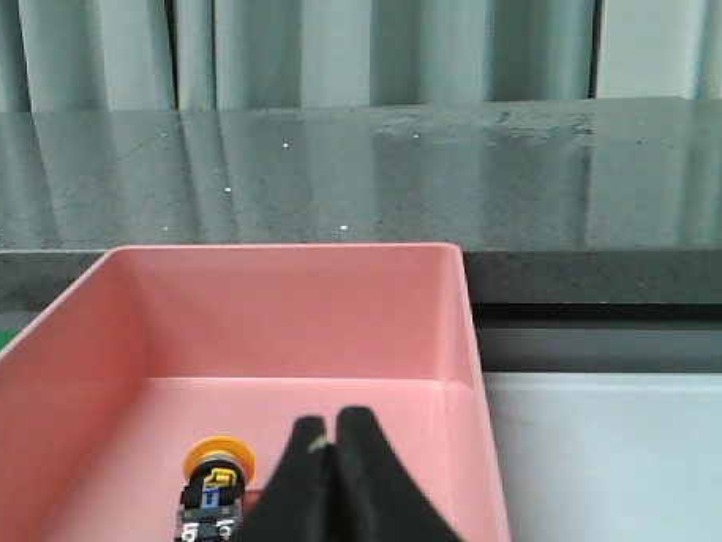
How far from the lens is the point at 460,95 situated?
1139mm

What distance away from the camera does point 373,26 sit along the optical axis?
1.090m

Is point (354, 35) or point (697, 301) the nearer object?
point (697, 301)

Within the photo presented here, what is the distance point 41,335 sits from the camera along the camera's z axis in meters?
0.420

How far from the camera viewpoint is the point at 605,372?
1.861 feet

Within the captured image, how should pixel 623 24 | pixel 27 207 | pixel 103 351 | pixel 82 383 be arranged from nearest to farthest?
pixel 82 383, pixel 103 351, pixel 27 207, pixel 623 24

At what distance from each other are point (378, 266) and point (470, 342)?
0.454 ft

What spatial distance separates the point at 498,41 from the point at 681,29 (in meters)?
0.237

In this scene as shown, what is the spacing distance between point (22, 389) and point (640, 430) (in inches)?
14.29

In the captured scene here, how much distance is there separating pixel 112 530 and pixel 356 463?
1.169 ft

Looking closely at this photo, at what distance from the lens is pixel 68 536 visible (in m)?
0.403

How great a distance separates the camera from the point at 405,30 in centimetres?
113.8

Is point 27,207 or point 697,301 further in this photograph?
point 27,207

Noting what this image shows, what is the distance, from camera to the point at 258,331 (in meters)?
0.544

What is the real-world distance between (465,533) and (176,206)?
1.301 ft

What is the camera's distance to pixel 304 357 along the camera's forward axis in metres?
0.550

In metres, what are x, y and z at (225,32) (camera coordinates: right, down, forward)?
(-0.194, -0.341, 1.101)

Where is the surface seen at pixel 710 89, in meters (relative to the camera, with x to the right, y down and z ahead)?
(0.472, -0.246, 1.081)

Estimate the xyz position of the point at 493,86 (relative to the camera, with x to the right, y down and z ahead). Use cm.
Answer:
(18.9, -26.4, 112.0)

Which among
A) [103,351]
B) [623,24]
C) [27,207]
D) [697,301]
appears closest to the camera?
[103,351]

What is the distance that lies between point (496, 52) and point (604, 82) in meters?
0.154

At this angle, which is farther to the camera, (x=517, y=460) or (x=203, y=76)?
(x=203, y=76)

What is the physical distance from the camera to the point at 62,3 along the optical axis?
1127 millimetres
